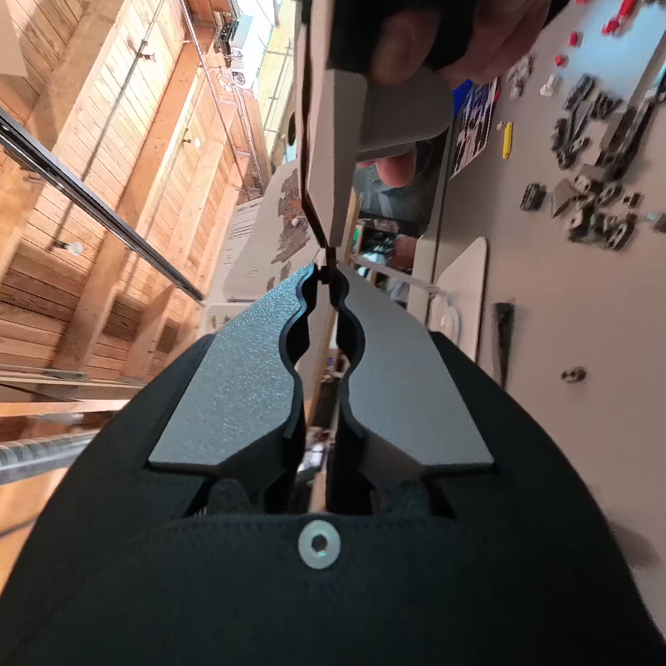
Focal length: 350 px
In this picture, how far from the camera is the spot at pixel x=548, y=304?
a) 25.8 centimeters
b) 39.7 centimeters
a
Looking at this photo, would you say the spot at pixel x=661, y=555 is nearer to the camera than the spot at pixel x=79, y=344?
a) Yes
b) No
a
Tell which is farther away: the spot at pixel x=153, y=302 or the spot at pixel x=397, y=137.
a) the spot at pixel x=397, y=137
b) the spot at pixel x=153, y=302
b
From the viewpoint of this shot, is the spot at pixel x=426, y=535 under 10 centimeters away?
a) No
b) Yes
b
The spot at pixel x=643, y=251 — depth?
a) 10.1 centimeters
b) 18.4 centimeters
b
